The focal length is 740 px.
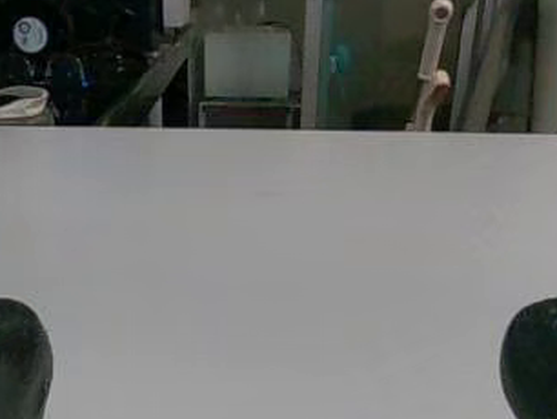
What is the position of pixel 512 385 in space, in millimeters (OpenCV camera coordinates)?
(33, 25, 105)

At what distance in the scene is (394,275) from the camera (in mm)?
360

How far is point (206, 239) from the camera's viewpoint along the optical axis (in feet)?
1.31

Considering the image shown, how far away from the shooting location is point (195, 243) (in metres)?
0.40

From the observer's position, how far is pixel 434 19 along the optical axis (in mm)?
854

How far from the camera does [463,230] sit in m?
0.42

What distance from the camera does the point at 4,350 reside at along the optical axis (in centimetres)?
8.2

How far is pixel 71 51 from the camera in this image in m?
0.94

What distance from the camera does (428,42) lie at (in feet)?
2.87

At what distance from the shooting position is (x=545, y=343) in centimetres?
9.8

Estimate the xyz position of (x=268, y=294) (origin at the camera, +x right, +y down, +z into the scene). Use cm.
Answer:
(-0.5, 4.0, 33.6)
